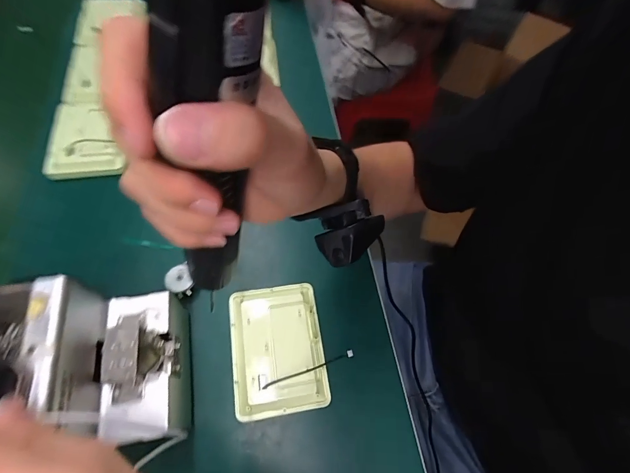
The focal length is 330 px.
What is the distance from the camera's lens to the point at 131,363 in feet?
0.885

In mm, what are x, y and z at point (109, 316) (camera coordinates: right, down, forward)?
(-188, 73, 303)

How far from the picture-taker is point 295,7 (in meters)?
0.714

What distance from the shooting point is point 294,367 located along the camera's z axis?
354 mm

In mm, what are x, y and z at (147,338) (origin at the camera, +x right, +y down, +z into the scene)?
(-148, 90, 294)

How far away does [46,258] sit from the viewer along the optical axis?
1.468 ft

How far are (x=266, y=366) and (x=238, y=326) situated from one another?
0.176ft

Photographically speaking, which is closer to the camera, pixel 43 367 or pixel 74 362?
pixel 43 367

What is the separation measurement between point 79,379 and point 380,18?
834 mm

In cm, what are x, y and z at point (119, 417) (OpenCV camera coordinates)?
(-16.0, 14.7, 27.0)

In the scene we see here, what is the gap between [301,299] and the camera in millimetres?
388

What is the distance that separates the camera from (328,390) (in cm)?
35.2

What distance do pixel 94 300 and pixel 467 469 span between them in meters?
0.518

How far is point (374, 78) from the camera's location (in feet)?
2.794

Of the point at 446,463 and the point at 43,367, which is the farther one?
the point at 446,463

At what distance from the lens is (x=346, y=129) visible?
3.492ft

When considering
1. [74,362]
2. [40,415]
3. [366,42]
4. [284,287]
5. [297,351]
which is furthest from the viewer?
[366,42]

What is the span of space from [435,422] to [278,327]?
0.942ft

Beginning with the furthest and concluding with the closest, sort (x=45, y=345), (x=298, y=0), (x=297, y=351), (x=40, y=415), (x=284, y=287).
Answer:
1. (x=298, y=0)
2. (x=284, y=287)
3. (x=297, y=351)
4. (x=45, y=345)
5. (x=40, y=415)

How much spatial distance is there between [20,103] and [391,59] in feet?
3.805

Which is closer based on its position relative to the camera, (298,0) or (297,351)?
(297,351)

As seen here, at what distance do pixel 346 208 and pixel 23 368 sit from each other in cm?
24.5

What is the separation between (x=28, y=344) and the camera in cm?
22.8
